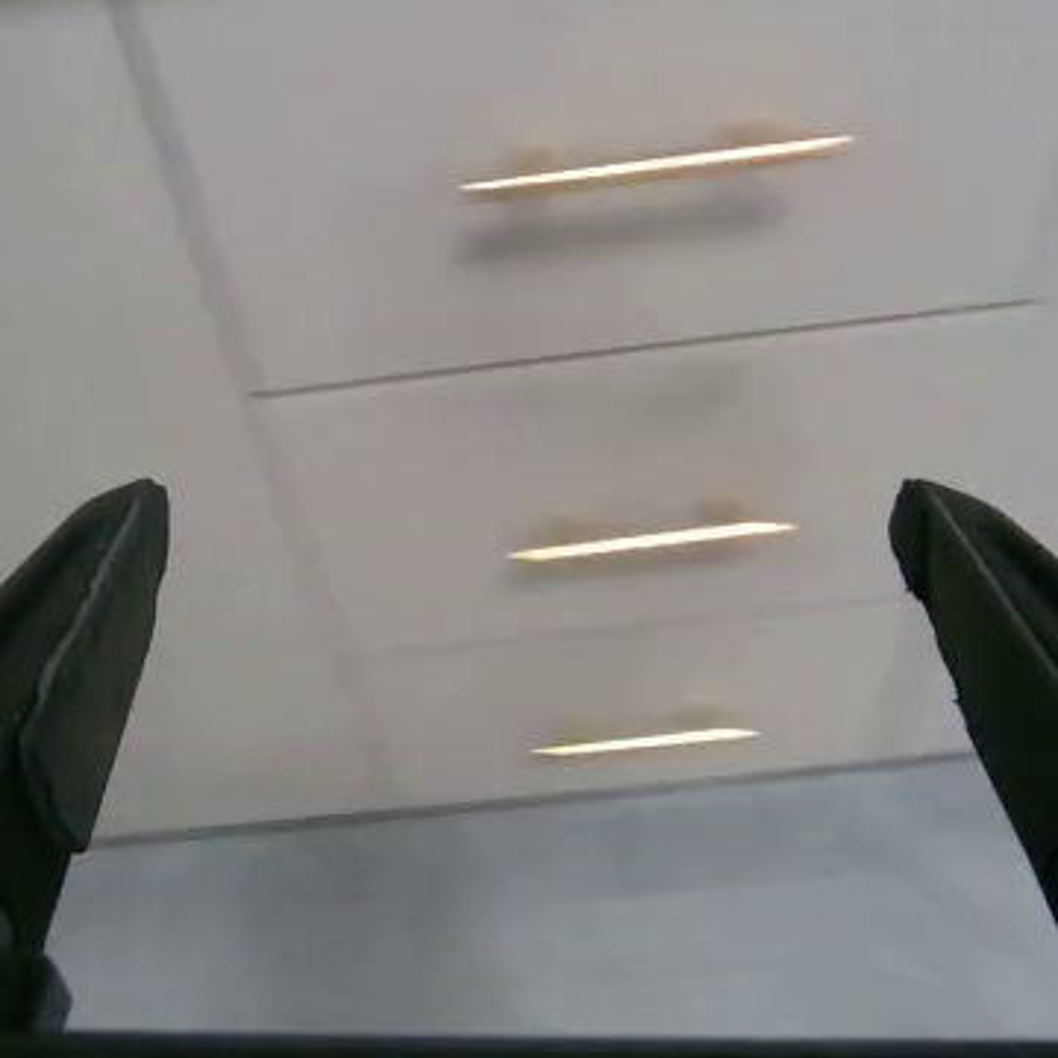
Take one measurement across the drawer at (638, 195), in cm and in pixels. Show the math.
Physical size ≈ 37.1 cm
Endpoints: (201, 195), (1047, 195)
Apparent size = 1047 - 201 = 846 px
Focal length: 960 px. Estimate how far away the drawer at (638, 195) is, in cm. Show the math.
Depth = focal length · physical size / apparent size = 960 · 37.1 / 846 = 42.1 cm
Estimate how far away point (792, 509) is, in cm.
55.7
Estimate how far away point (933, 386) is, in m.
0.498
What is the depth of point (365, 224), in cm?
42.2
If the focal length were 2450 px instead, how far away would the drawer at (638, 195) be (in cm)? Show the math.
Depth = focal length · physical size / apparent size = 2450 · 37.1 / 846 = 107.4 cm
